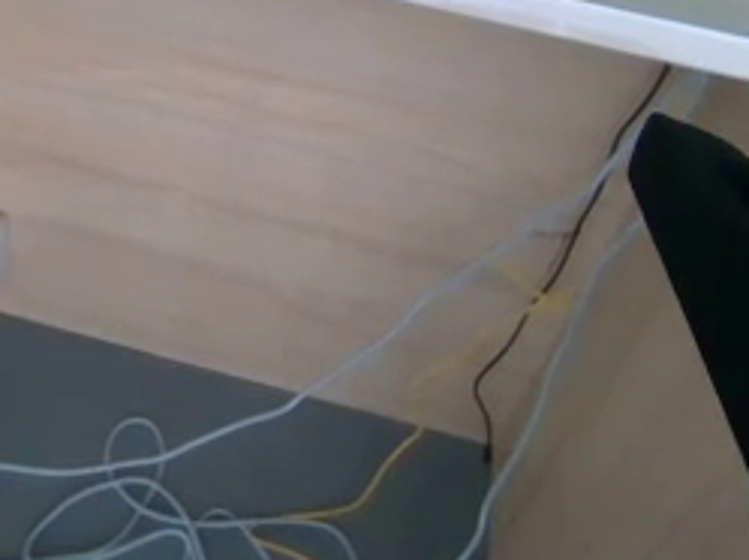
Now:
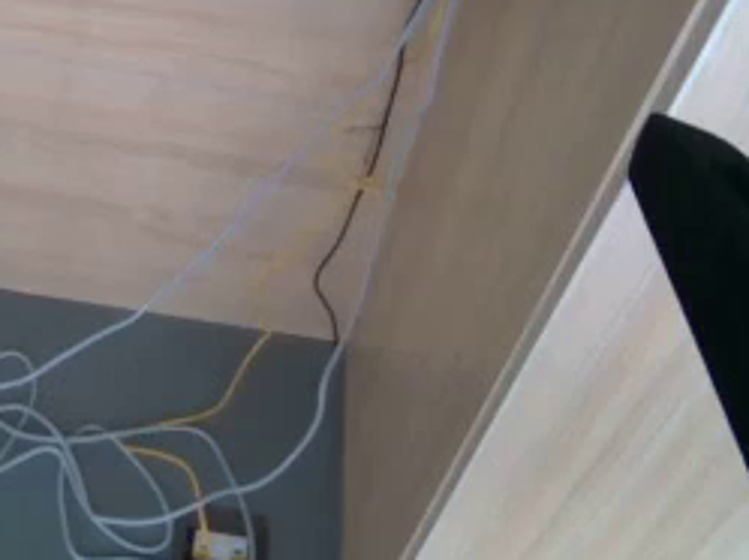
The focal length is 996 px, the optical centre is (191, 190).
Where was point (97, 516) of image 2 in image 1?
out of view
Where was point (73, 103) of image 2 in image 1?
[239, 176]
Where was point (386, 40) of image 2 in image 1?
[593, 146]
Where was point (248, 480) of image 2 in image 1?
out of view
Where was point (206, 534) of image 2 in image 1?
out of view
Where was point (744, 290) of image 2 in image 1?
on the gripper
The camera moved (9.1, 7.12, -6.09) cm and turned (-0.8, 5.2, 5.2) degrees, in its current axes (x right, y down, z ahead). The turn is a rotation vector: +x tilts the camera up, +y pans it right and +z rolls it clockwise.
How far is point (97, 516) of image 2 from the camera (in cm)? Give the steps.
In image 1: out of view, so can't triangulate
Estimated depth ≈ 122.5 cm
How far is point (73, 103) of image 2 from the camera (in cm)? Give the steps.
In image 1: (239, 176)
Lens distortion: small
With the camera's turn undone = (239, 176) rotated by (0.8, -5.2, -5.2) degrees = (147, 162)
Shift in x = 147 − 73 = 74 px
Pixels from centre = 147 − 191 = -44 px
Depth = (focal length × move right − pixels from centre × move ahead) / shift = (996 × 9.1 − (-44) × (-6.09)) / 74 = (9063.6 − 267.96) / 74 = 8795.64 / 74 = 118.9 cm
